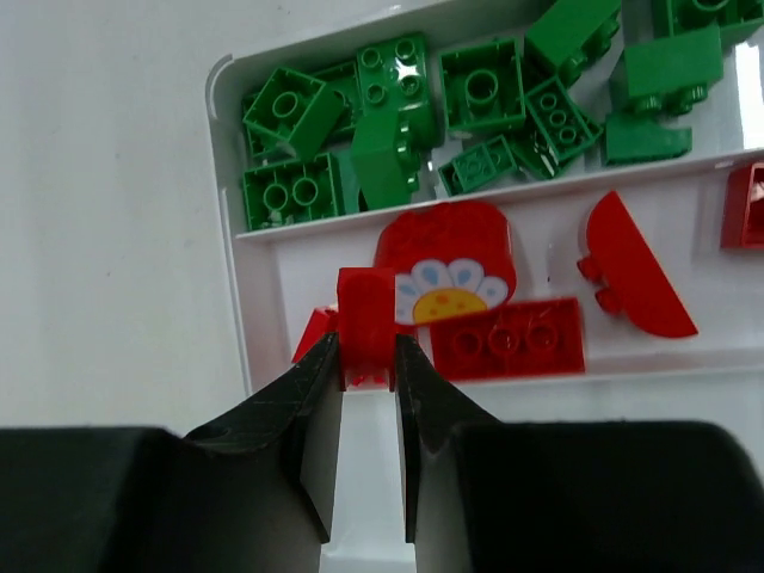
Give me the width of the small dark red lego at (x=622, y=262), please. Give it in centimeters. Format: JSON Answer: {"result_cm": 2.9}
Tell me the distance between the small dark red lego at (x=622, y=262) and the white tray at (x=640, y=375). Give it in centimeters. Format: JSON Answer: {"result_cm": 5.4}
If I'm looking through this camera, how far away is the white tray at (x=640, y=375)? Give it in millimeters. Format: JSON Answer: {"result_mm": 199}
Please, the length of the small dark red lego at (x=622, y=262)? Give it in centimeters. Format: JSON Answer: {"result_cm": 5.3}
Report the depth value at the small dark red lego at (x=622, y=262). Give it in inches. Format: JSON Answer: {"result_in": 7.1}
